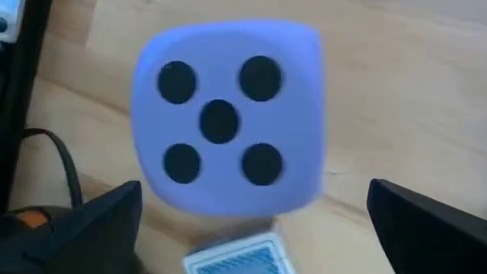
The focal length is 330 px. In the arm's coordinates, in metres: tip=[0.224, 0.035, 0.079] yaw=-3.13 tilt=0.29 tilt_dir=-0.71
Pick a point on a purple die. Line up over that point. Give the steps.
Purple die: at (227, 118)
Spot straight below the gripper: (263, 177)
Gap right in the picture ≈ -0.015 m
Gap up in the picture ≈ 0.023 m
Picture right, in the arm's axes = (cos(yaw), sin(yaw)) = (cos(-3.13), sin(-3.13)) = (-1.000, -0.012)
Picture up, in the arm's axes = (-sin(yaw), cos(yaw)) = (0.012, -1.000)
Move = gap right · picture right + gap up · picture up = -0.015 · (-1.000, -0.012) + 0.023 · (0.012, -1.000) = (0.015, -0.023) m
Goal = tip + move = (0.224, 0.035) + (0.015, -0.023) = (0.239, 0.012) m
Distance to move = √(0.015² + (-0.023)²) = 0.027 m
Lined up already (within 0.02 m)? 0.027 ≥ 0.02, so no
